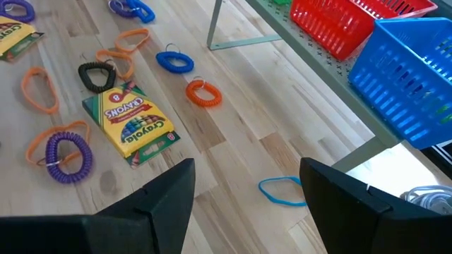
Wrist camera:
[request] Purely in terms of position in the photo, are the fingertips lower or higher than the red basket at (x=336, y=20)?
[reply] In the photo, the fingertips appear lower than the red basket at (x=336, y=20).
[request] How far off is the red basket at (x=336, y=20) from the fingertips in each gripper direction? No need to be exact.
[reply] I'd say 4 inches to the right, 3 inches up and 6 inches forward.
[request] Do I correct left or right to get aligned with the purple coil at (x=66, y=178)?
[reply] Going by the photo, left.
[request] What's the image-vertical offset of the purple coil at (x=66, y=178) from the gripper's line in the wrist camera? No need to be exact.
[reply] Just 3 inches down.
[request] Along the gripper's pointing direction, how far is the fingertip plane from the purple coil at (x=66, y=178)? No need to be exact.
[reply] Looks like 4 inches.
